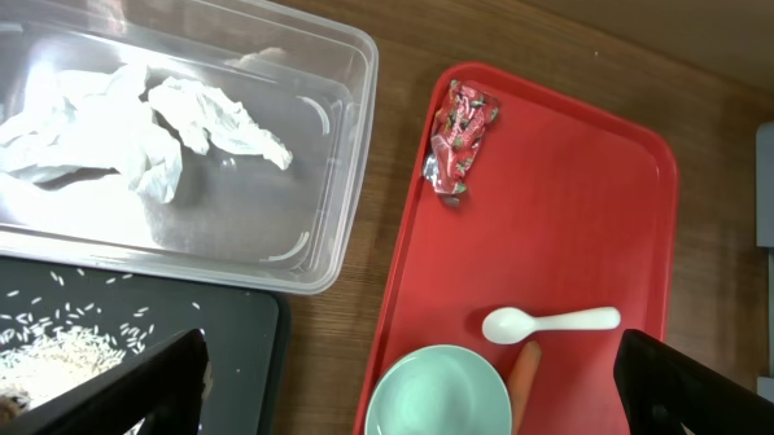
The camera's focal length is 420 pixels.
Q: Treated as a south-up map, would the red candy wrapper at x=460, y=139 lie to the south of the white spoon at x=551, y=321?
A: yes
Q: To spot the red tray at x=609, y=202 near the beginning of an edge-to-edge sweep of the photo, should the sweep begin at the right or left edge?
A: right
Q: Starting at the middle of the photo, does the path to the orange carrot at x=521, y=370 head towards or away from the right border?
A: towards
